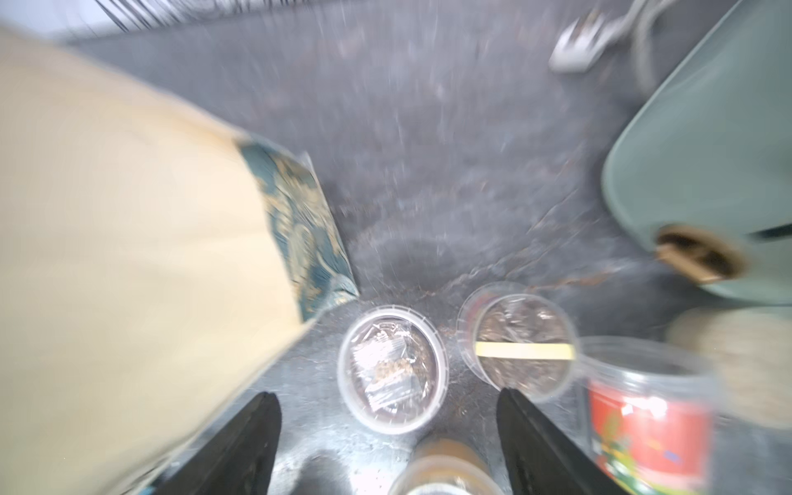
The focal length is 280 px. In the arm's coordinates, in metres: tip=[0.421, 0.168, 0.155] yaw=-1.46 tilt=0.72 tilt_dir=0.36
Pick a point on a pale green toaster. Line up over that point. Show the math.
Pale green toaster: pixel (706, 149)
Going straight down, the gripper lands at: (416, 364)
Offset right in the image: about 0.143 m
Offset up in the image: about 0.100 m
Image right, in the arm's axes = (cos(yaw), sin(yaw)) = (cos(-1.46), sin(-1.46)) = (0.111, -0.994)
Image up, in the arm's axes = (-sin(yaw), cos(yaw)) = (0.994, 0.111)
Move = offset right * image right + offset up * image up = 0.143 * (0.111, -0.994) + 0.100 * (0.994, 0.111) = (0.115, -0.131) m
New position = tip + move = (0.421, 0.168) + (0.115, -0.131) = (0.536, 0.037) m
Distance to move = sqrt(0.115^2 + (-0.131)^2) = 0.174 m
Lined up before the move (within 0.02 m)? 0.174 >= 0.02, so no
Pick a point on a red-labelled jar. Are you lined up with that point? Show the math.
Red-labelled jar: pixel (642, 407)
Going straight down, the gripper lands at: (416, 364)
Offset right in the image: about 0.118 m
Offset up in the image: about -0.015 m
Image right, in the arm's axes = (cos(yaw), sin(yaw)) = (cos(-1.46), sin(-1.46)) = (0.111, -0.994)
Image up, in the arm's axes = (-sin(yaw), cos(yaw)) = (0.994, 0.111)
Move = offset right * image right + offset up * image up = 0.118 * (0.111, -0.994) + (-0.015) * (0.994, 0.111) = (-0.002, -0.119) m
New position = tip + move = (0.421, 0.168) + (-0.002, -0.119) = (0.419, 0.049) m
Distance to move = sqrt((-0.002)^2 + (-0.119)^2) = 0.119 m
Lined up (within 0.02 m)? 0.119 >= 0.02, so no
